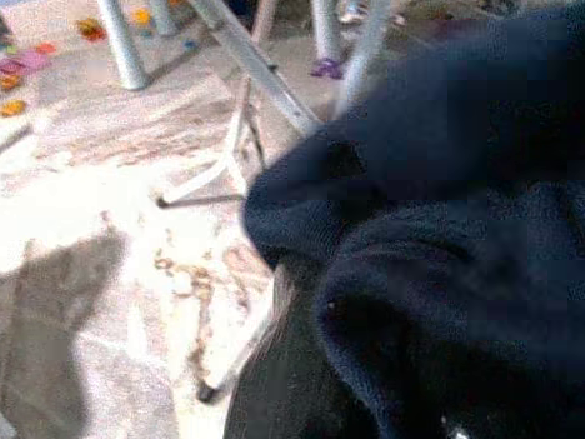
| range to the surface at [341, 373] | 6 centimeters |
| far object the surface at [120, 303] vs the surface at [168, 204] | the surface at [168, 204] |
| sensor-to-surface at [148, 178] distance | 133 centimeters |
| range to the surface at [139, 215] | 123 centimeters |
| the surface at [139, 215]–the surface at [121, 419] distance | 51 centimeters |
| the surface at [66, 337] compared to the surface at [121, 419], nearer | the surface at [121, 419] |
